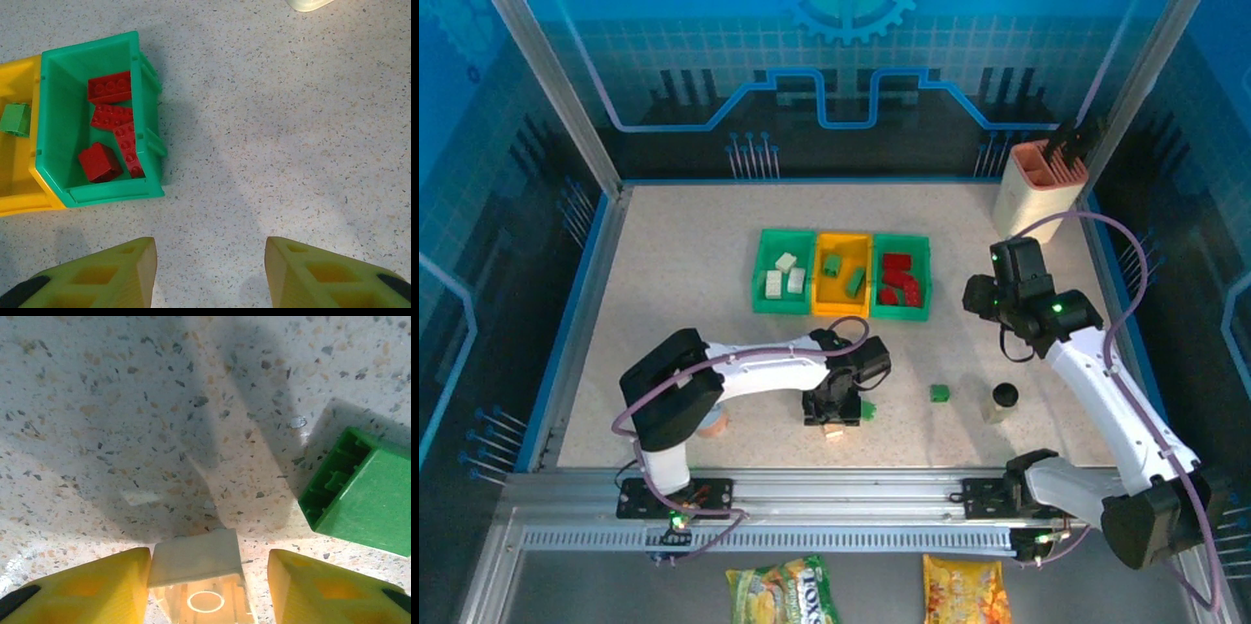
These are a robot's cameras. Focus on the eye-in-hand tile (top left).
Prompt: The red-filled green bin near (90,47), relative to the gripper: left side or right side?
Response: Left

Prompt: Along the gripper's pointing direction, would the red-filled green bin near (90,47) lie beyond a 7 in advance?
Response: Yep

